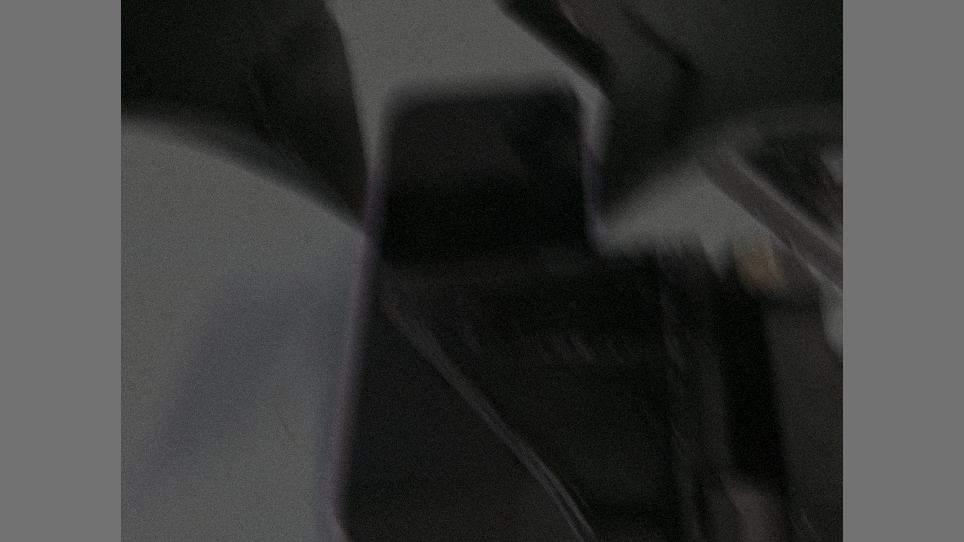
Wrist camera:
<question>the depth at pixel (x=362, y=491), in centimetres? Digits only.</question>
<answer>12.3</answer>
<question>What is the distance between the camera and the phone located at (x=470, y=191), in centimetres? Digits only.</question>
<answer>14.1</answer>
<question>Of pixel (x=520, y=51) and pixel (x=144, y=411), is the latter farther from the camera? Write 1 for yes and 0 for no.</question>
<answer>0</answer>
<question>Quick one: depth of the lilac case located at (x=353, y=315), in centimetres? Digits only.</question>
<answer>14.0</answer>
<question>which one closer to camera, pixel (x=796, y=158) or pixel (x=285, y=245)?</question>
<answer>pixel (x=285, y=245)</answer>
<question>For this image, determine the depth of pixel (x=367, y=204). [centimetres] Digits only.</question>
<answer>14.2</answer>
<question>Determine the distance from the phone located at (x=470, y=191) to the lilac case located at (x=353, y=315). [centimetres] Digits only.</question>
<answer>5.4</answer>
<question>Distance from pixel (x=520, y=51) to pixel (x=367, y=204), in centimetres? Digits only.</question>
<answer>16.6</answer>
